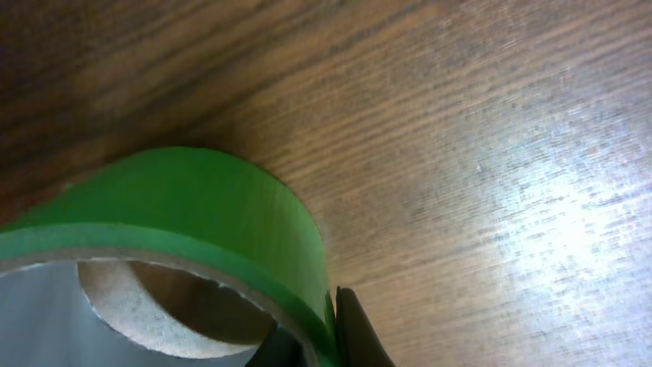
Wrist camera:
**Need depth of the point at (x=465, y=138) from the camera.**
10.2 cm

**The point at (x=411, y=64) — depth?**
9.6 cm

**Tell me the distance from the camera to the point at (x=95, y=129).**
10.9 cm

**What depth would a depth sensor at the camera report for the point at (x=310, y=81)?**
10.0 cm

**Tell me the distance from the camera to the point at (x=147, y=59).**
10.1 cm

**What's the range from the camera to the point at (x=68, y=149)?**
11.2 cm

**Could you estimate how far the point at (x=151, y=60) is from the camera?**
10.1 cm

